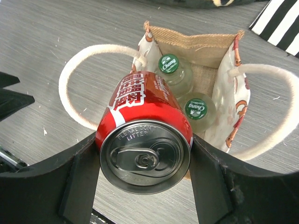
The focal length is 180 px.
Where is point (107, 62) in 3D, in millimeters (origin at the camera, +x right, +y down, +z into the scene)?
(-95, -124, 442)

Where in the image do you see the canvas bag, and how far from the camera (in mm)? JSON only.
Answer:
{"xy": [201, 47], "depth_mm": 265}

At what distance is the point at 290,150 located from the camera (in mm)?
341

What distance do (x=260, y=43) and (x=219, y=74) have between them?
0.133 meters

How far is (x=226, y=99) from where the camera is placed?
29.3cm

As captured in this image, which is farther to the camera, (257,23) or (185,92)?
(257,23)

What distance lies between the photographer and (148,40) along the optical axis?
0.271 m

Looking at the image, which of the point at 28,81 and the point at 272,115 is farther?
the point at 28,81

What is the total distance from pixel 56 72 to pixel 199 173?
1.553 ft

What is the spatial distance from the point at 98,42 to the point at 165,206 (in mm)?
411

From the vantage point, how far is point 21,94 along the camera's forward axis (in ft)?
1.065

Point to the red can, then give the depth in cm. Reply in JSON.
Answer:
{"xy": [140, 100], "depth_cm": 11.6}

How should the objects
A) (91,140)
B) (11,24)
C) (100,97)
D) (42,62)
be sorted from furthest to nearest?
(11,24), (42,62), (100,97), (91,140)

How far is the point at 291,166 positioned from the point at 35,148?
580 millimetres

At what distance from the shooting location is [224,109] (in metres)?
0.300

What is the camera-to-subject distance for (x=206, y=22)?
0.390 meters

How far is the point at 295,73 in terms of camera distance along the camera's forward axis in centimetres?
34.6

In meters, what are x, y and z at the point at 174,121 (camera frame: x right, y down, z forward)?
(0.017, 0.004, 0.111)

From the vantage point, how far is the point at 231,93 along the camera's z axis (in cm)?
26.9
